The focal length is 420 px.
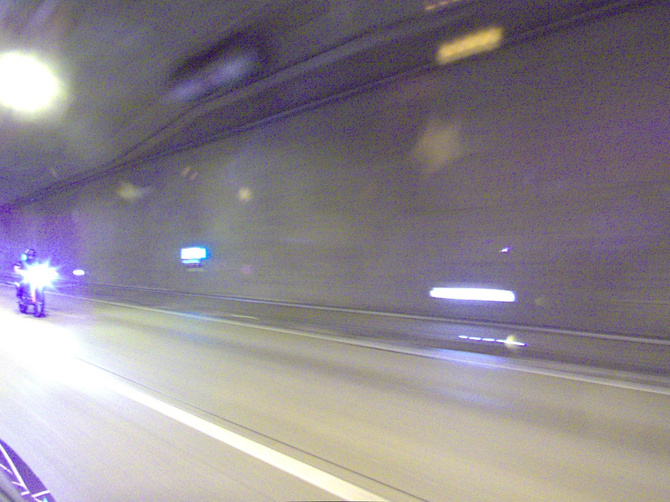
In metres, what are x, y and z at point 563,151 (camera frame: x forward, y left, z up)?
(6.40, -3.51, 1.50)

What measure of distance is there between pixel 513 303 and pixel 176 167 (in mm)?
11202

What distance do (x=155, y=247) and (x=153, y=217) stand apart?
1.05 metres

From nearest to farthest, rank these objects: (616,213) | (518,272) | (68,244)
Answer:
(616,213) → (518,272) → (68,244)

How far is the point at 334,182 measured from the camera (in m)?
9.38

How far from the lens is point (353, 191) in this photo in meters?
9.02

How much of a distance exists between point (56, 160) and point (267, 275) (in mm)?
11520

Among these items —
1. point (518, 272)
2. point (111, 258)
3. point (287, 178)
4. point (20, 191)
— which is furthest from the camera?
point (20, 191)

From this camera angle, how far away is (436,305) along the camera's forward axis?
7.89 m

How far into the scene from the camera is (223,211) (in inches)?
481

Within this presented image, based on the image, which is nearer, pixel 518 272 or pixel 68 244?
pixel 518 272

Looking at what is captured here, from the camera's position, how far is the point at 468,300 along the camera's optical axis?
24.4 ft

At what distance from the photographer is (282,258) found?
34.7 feet

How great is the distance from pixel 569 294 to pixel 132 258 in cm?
1515

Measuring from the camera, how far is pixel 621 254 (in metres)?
5.96

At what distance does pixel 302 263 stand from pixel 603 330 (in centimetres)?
629

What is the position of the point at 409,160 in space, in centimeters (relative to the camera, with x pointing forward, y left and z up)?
(817, -146, 173)

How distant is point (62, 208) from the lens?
21.7 metres

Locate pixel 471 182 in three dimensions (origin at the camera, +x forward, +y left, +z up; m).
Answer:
(7.37, -2.42, 1.18)

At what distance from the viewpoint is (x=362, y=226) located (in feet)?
29.2

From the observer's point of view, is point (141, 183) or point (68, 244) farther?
point (68, 244)

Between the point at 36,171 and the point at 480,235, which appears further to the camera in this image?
the point at 36,171

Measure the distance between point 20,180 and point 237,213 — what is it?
51.2 feet
